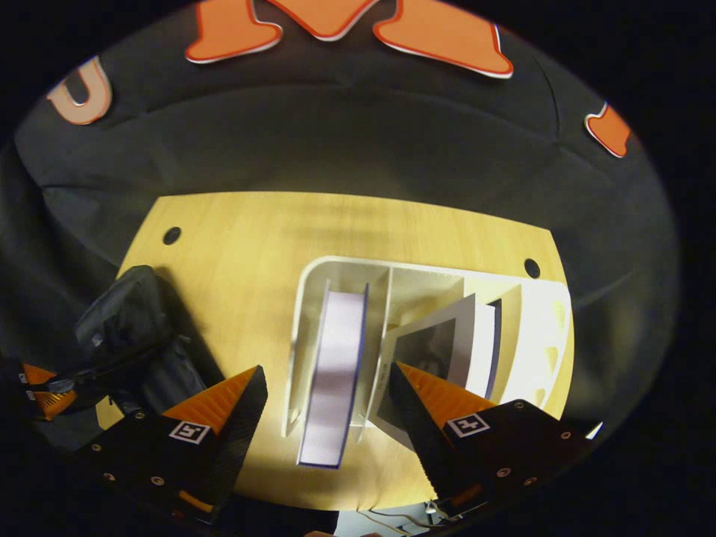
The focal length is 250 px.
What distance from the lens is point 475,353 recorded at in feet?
0.49

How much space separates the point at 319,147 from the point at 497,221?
428mm

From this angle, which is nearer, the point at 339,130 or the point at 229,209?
the point at 339,130

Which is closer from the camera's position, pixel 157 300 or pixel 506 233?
pixel 157 300

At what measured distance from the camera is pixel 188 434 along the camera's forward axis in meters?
0.05

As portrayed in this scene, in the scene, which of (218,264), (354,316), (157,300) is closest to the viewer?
(354,316)

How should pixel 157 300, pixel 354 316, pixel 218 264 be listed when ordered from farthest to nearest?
pixel 218 264 → pixel 157 300 → pixel 354 316

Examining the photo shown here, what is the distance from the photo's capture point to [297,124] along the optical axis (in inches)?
11.57

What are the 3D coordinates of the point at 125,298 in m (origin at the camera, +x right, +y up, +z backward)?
(-0.397, -0.058, -0.266)

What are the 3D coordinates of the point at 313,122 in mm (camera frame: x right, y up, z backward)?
(-55, 247, -292)

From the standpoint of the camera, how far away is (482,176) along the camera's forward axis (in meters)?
0.36

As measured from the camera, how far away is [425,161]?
35.7 cm

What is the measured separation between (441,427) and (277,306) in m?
0.36

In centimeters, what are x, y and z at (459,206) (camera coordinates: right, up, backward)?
(22.9, 15.2, -48.3)

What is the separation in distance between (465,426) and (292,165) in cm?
47.0

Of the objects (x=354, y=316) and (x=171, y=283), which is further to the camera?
(x=171, y=283)

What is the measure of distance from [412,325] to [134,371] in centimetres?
42.7

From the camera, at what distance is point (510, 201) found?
0.41 m

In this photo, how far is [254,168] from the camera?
40.3 centimetres

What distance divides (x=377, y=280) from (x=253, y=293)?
0.25 m

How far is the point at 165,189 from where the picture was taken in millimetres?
440

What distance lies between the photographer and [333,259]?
8.85 inches

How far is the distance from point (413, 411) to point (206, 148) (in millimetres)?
506
